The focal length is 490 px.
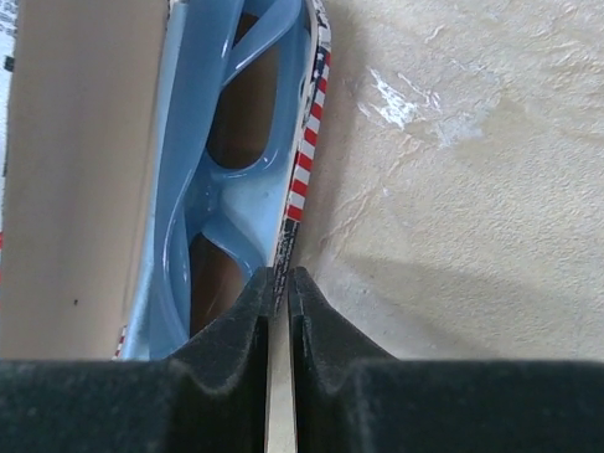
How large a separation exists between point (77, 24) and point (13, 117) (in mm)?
29

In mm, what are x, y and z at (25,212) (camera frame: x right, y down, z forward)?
(-67, -3, 116)

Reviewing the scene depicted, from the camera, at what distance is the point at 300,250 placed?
17.4 cm

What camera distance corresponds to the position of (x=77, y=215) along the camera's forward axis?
127 millimetres

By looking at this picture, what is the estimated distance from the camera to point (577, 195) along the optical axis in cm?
13.4

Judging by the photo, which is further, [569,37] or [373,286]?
[373,286]

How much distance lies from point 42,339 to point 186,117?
2.90 inches

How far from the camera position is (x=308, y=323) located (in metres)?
0.099

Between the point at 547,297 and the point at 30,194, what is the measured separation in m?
0.141

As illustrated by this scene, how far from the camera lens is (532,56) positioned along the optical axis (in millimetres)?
134

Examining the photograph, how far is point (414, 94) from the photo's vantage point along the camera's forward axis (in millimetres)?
149

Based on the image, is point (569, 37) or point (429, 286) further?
point (429, 286)

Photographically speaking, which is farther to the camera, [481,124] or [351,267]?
[351,267]

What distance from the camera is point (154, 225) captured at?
15.1 cm

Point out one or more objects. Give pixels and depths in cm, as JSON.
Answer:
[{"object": "sunglasses", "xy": [239, 200], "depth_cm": 15.9}, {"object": "lid", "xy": [79, 144], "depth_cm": 12.3}]

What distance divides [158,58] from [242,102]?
3.3cm

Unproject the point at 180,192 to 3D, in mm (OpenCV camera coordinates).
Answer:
(-37, -10, 148)

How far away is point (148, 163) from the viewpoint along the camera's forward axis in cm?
14.7
